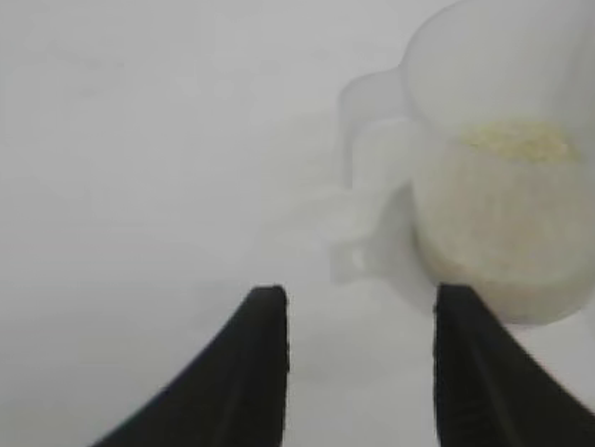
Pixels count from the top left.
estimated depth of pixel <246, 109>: 12 inches
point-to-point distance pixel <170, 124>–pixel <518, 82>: 5 inches
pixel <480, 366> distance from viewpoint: 4 inches
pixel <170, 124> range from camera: 12 inches
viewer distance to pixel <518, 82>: 11 inches
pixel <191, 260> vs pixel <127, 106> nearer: pixel <191, 260>
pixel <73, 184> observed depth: 11 inches
